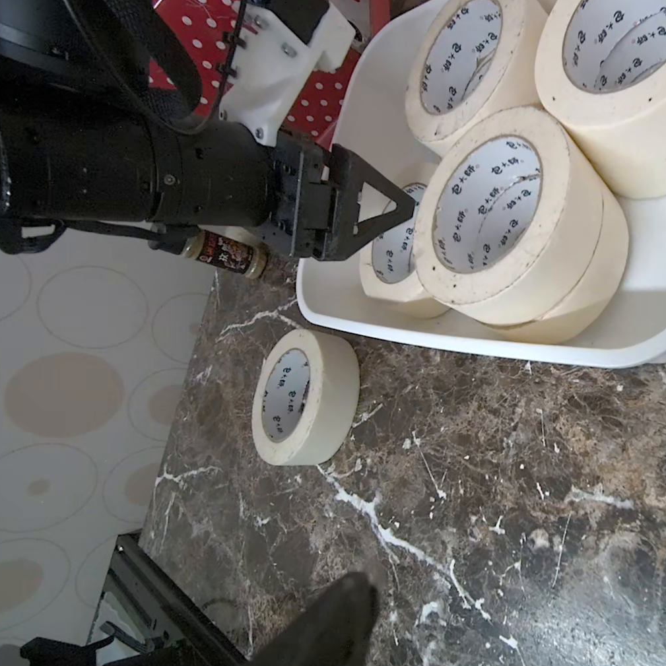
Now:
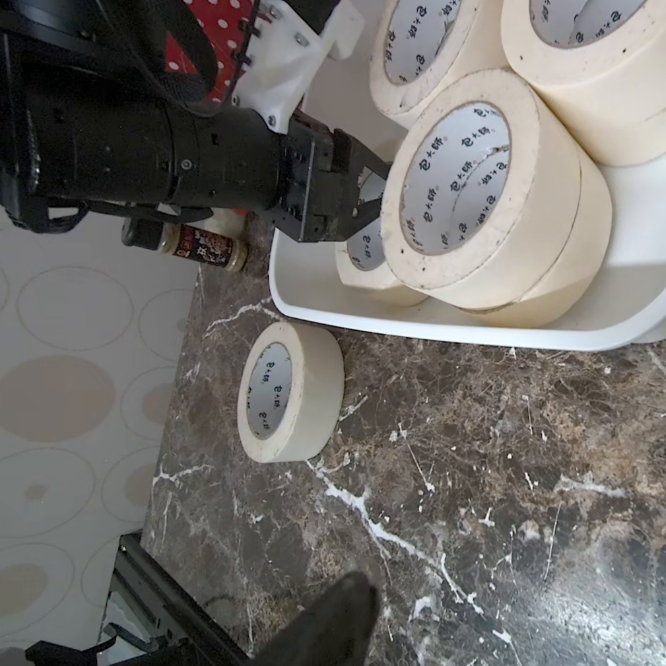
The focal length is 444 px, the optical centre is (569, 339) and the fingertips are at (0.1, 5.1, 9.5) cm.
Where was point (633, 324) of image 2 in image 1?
[651, 345]
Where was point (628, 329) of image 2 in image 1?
[645, 349]
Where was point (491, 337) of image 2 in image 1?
[510, 351]
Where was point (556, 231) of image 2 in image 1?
[579, 256]
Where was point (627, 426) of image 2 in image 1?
[637, 441]
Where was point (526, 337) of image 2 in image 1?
[544, 352]
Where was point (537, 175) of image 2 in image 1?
[566, 205]
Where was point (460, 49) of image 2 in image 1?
[496, 87]
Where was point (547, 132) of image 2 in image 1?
[575, 166]
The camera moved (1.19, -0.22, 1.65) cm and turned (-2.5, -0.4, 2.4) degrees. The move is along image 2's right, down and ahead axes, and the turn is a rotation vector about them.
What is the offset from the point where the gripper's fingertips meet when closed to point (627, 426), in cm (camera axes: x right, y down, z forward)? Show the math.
Same point in image 1: (637, 441)
Lens distortion: small
Without the rotation = (637, 441) rotated by (2.5, 0.4, -2.4) degrees = (643, 418)
Shift in x = 643 - 627 = 16 px
Pixels from centre = 643 - 569 = 74 px
Depth = (focal length · move right - pixels from centre · move ahead) / shift = (444 · 1.19 - 74 · 1.65) / 16 = (528.36 - 122.1) / 16 = 406.26 / 16 = 25.4 cm
Right of the camera ≈ 3.3 cm
Down from the camera ≈ 4.6 cm
From the fingertips = (right, down, depth) - fingertips = (3.3, 4.6, 25.4) - (0.1, 5.1, 9.5) = (3.2, -0.5, 15.9) cm
Would the fingertips close on that exact spot? no
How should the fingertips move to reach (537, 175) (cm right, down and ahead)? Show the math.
Same point in image 1: (566, 205)
Lens distortion: small
Without the rotation = (566, 205) rotated by (2.5, 0.4, -2.4) degrees = (563, 184)
Shift in x = 563 - 537 = 26 px
Pixels from centre = 563 - 569 = -6 px
Depth = (focal length · move right - pixels from centre · move ahead) / shift = (444 · 1.19 - (-6) · 1.65) / 26 = (528.36 - (-9.9)) / 26 = 538.26 / 26 = 20.7 cm
Right of the camera ≈ -1.5 cm
Down from the camera ≈ -7.1 cm
From the fingertips = (right, down, depth) - fingertips = (-1.5, -7.1, 20.7) - (0.1, 5.1, 9.5) = (-1.6, -12.2, 11.2) cm
Would the fingertips close on that exact spot? no
